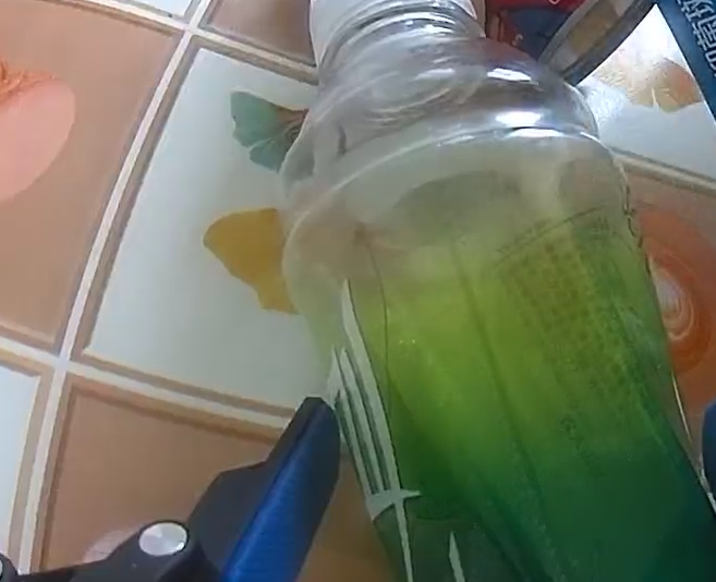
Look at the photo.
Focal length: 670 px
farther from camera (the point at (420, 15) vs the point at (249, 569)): the point at (420, 15)
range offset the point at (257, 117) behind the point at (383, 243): 0.08 m
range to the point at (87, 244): 0.15 m
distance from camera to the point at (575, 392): 0.09 m
